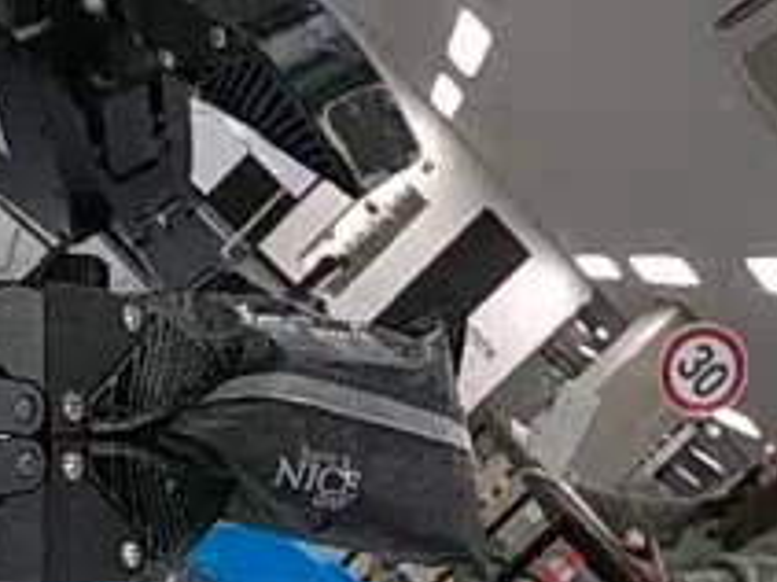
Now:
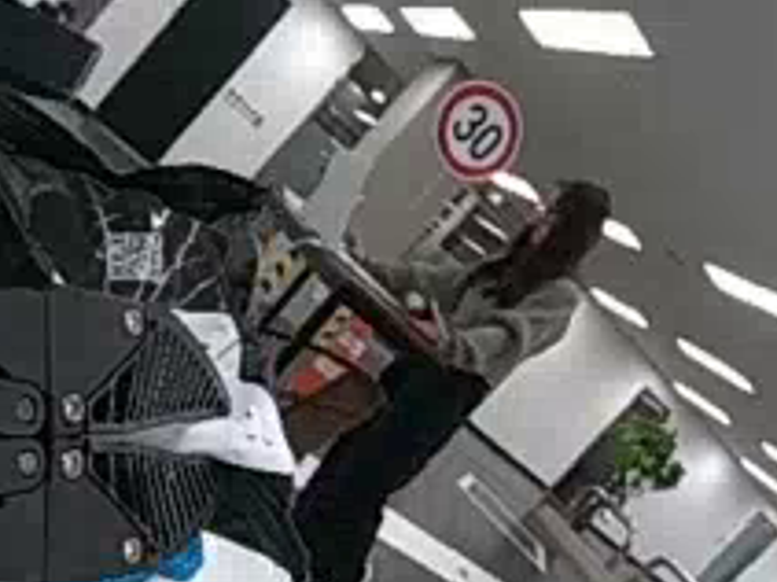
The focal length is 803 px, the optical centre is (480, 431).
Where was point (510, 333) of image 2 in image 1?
[735, 578]
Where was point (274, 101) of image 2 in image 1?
[506, 336]
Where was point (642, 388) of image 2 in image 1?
out of view
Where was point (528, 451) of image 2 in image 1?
out of view
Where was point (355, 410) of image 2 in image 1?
out of view
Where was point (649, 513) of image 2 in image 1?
out of view
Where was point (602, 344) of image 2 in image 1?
out of view
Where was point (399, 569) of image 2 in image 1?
out of view
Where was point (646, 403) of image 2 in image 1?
out of view
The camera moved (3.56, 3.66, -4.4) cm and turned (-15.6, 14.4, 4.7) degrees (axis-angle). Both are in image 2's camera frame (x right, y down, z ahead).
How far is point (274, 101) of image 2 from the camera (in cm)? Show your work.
Match in image 1: (506, 336)
Lens distortion: small
Corrected for the turn = (506, 336) rotated by (15.6, -14.4, -4.7) degrees = (276, 101)
Shift in x = 276 - 274 = 2 px, too small to triangulate
Depth: about 628.6 cm
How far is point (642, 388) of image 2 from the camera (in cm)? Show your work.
Match in image 1: out of view, so can't triangulate
Depth: about 758.5 cm
